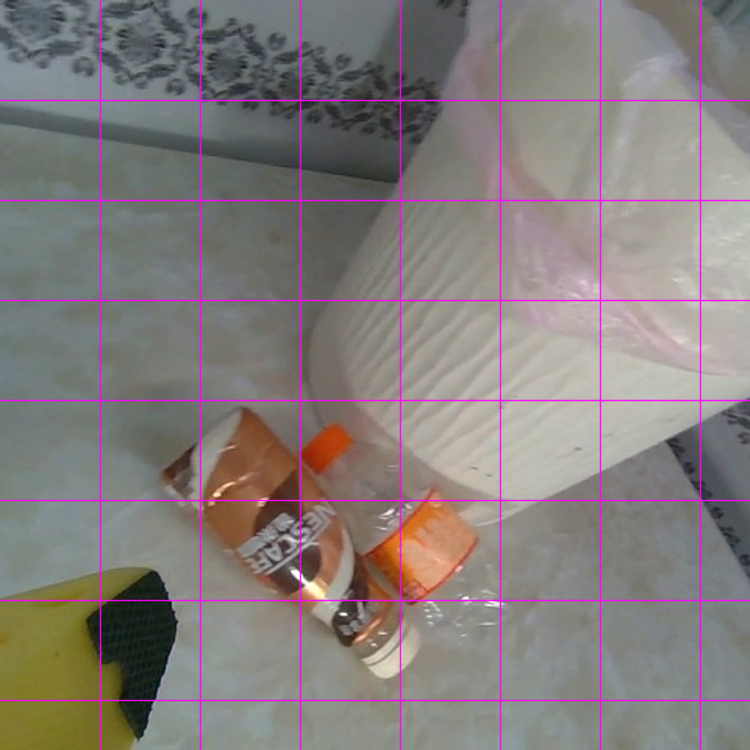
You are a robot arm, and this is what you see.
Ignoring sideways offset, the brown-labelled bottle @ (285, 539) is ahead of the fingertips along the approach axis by 17 cm.
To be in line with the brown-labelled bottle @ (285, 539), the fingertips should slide 9 cm to the left.
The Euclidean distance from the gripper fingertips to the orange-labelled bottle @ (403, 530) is 26 cm.
